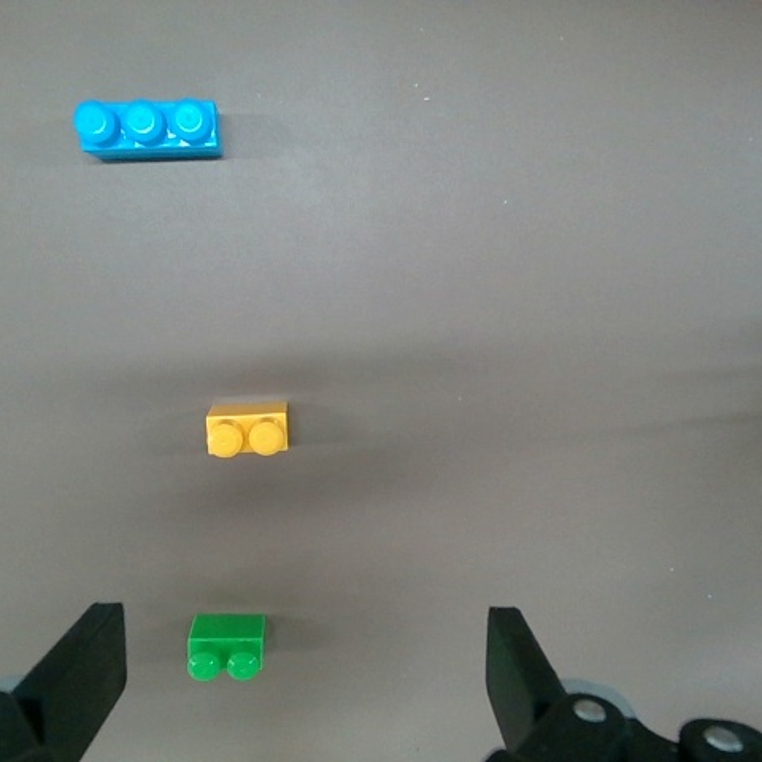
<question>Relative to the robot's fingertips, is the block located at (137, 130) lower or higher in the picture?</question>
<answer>higher</answer>
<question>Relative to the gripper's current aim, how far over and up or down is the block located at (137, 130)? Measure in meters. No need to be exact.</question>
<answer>left 0.13 m / up 0.21 m</answer>
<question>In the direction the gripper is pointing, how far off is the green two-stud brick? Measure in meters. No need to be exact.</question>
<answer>approximately 0.34 m</answer>
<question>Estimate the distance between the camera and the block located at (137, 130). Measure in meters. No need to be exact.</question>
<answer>approximately 0.42 m</answer>
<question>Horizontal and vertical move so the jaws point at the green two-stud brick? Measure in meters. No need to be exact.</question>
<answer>left 0.09 m / down 0.18 m</answer>
